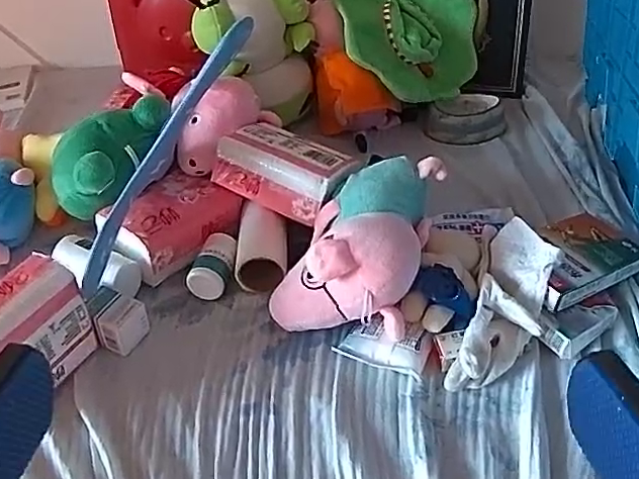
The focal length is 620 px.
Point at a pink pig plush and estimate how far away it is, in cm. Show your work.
Position in the image: (233, 106)
Edges: (176, 153), (258, 95)
Apparent span = sqrt((258 - 176)^2 + (153 - 95)^2) = 100 px
True span ≈ 10.0 cm
Distance = focal length * true span / apparent span = 620 * 10.0 / 100 = 62.0 cm
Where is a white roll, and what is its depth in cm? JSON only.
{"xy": [260, 248], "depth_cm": 52.5}
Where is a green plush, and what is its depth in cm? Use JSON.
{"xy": [406, 19], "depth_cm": 75.2}
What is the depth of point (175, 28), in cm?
77.9
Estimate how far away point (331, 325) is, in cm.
45.4
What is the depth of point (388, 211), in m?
0.491
